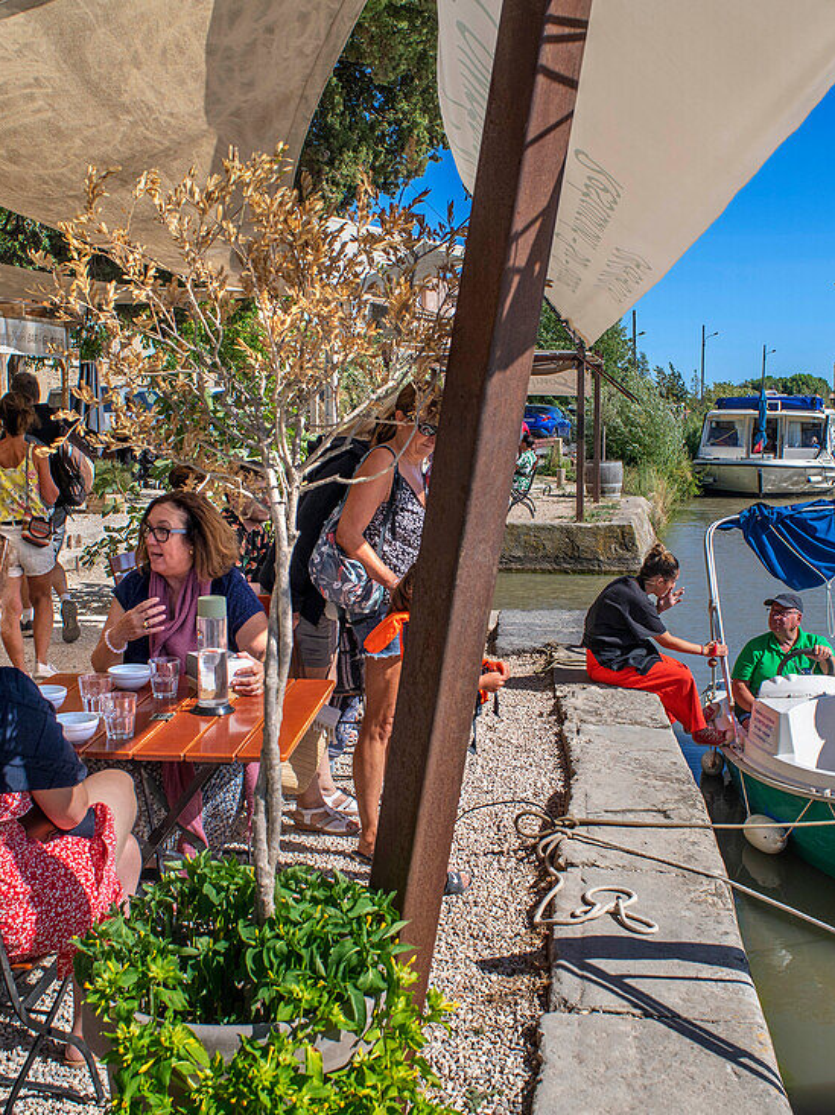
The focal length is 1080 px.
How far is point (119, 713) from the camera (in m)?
3.322
